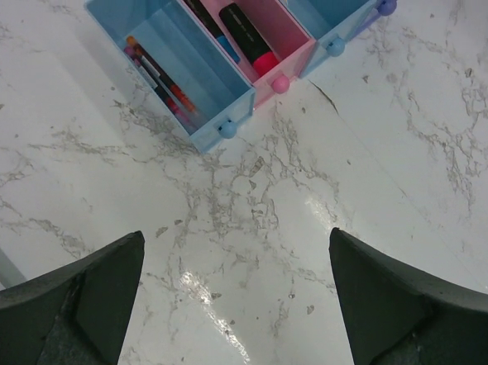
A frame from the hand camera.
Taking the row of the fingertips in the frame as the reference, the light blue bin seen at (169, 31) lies above it.
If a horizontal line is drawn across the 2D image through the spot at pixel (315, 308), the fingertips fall above it.
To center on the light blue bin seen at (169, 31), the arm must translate left.
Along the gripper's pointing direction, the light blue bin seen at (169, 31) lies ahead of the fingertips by 30 cm.
